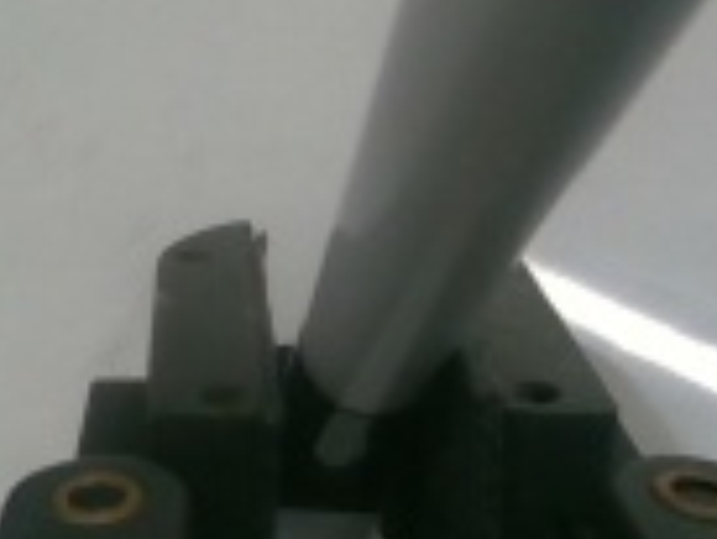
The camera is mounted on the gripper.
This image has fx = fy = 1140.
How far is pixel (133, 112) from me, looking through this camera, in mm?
about 148 mm
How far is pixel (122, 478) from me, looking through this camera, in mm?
about 72 mm
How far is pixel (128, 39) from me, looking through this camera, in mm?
about 153 mm
